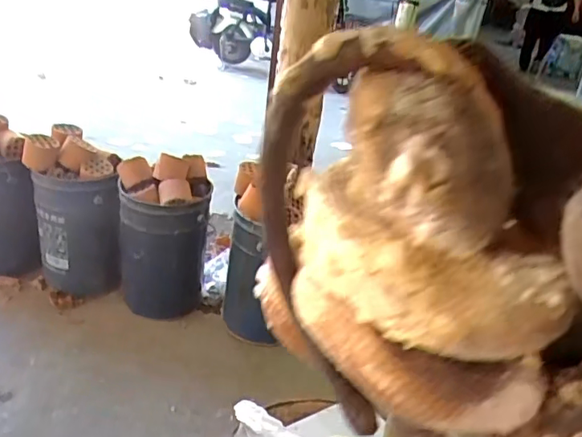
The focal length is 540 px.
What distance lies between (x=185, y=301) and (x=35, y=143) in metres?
0.71

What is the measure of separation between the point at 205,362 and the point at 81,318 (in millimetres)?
426

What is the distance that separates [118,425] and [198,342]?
42.7cm

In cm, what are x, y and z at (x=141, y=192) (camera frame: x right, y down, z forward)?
(-46.2, -8.0, 167.4)

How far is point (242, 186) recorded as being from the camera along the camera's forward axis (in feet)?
5.58

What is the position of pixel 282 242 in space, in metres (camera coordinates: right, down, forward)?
(-0.002, 0.005, 0.119)

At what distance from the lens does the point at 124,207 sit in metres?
1.67

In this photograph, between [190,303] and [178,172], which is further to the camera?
[190,303]

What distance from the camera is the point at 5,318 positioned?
177.9cm

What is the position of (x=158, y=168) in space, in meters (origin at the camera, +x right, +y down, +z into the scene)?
(-0.407, -0.154, 1.664)

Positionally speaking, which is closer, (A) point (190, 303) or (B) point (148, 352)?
(B) point (148, 352)

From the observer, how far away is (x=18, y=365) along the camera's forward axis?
1.59 meters

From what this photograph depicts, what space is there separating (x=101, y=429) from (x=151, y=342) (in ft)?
1.22

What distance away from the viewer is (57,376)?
5.048ft

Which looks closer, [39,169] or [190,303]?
[39,169]

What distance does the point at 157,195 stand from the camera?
5.478 feet

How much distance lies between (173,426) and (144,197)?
67.3 centimetres

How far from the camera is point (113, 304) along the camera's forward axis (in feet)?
6.05

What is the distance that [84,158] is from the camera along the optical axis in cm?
172.5

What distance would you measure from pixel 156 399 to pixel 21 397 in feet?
1.19

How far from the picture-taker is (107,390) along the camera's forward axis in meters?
1.53
